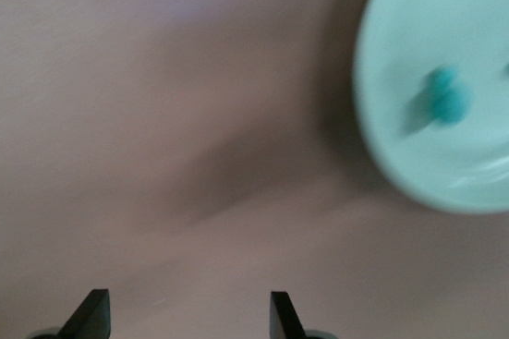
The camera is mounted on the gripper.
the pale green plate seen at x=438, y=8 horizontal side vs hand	Right.
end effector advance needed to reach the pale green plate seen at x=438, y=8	2.0 inches.
